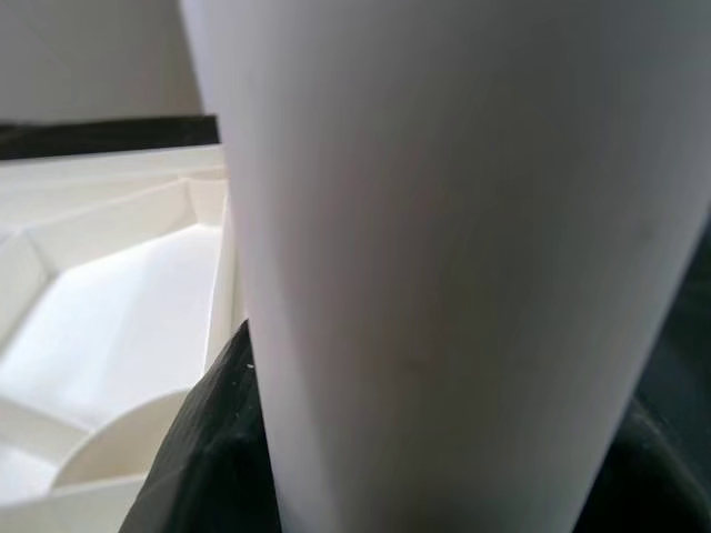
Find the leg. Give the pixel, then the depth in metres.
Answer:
(444, 245), 0.045 metres

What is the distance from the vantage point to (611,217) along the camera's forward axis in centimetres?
4.6

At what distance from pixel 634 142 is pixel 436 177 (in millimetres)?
20

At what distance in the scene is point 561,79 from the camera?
0.128 ft

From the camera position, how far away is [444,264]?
1.81 inches

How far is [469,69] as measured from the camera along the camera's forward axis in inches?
1.52

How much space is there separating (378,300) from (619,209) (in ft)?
0.088

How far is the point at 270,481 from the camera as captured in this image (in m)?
0.062

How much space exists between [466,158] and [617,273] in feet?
0.077

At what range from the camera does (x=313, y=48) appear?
0.041 metres

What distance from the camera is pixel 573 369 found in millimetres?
54

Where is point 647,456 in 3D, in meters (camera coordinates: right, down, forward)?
(0.039, 0.026, 0.058)

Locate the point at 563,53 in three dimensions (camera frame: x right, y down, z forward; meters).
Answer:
(0.018, -0.018, 0.038)

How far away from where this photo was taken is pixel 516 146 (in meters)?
0.041
